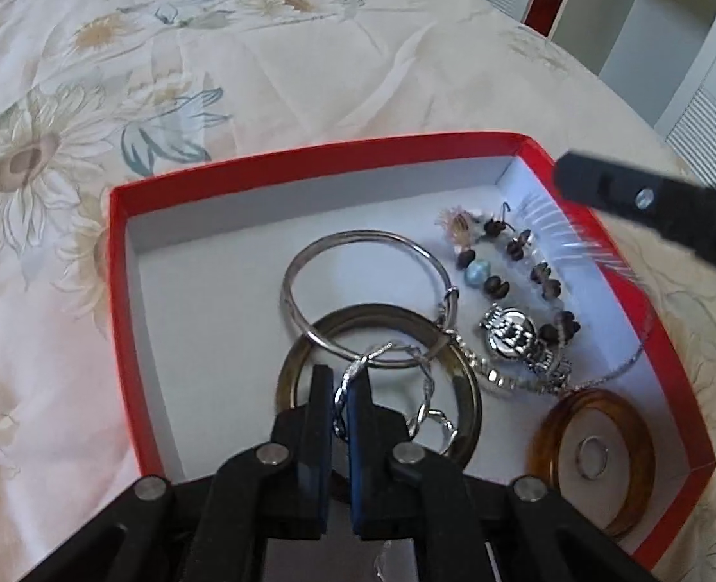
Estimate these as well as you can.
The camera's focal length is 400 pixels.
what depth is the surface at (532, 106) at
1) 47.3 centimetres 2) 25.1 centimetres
2
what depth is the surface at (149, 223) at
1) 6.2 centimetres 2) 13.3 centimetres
2
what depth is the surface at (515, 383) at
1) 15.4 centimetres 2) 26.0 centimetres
1
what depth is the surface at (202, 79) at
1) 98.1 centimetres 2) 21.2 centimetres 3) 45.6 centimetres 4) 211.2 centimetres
2
